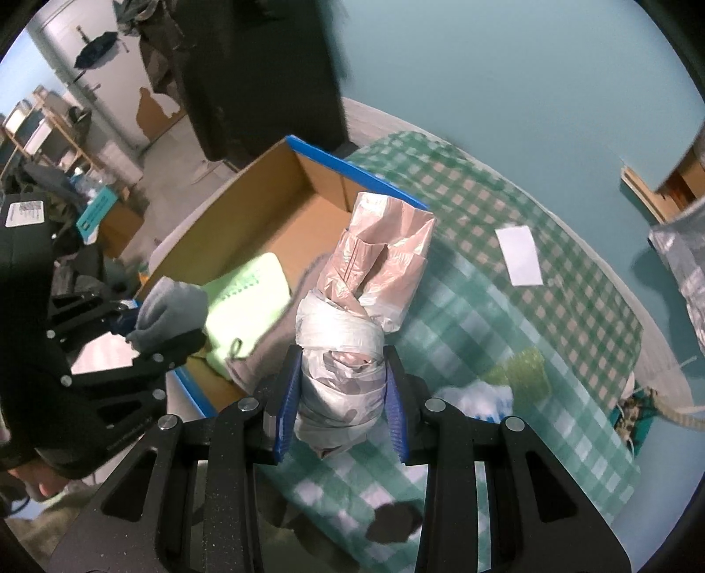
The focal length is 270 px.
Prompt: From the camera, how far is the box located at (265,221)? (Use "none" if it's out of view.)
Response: 398 millimetres

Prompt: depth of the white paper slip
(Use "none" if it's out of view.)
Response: 642 millimetres

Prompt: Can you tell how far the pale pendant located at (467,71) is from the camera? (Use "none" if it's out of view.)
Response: none

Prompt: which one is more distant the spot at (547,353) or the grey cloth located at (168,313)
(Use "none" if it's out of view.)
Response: the spot at (547,353)

